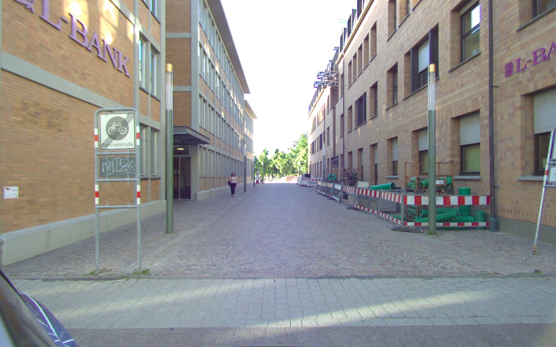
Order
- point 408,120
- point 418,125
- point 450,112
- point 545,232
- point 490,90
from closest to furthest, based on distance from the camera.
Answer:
point 545,232 < point 490,90 < point 450,112 < point 418,125 < point 408,120

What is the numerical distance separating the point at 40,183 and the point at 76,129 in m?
1.67

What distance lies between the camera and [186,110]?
1776 centimetres

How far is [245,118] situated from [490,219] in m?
44.2

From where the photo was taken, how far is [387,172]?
16.3 m

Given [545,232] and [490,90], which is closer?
[545,232]

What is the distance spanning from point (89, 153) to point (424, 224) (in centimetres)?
931

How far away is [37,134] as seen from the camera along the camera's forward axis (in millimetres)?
5978

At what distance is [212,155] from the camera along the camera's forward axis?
2256 cm

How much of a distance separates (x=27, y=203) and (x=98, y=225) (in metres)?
2.04

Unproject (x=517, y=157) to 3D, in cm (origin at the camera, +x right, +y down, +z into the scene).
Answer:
(629, -39, 744)

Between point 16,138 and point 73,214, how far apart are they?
7.42ft

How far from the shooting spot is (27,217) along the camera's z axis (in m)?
5.70

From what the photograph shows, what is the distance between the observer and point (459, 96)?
9.84 metres

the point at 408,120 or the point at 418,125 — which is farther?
the point at 408,120

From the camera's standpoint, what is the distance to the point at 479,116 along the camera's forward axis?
9258 millimetres

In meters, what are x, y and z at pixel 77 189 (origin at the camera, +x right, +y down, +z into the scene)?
(-4.87, 0.41, 7.16)

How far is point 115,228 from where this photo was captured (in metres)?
8.40

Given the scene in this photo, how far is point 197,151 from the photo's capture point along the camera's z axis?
17.7 m

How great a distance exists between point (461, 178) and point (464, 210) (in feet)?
5.07

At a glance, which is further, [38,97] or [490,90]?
[490,90]

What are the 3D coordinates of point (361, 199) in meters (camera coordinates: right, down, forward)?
(4.20, 1.27, 13.80)

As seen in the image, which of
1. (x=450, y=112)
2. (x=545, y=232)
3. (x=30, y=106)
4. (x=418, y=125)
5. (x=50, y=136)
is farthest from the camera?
(x=418, y=125)
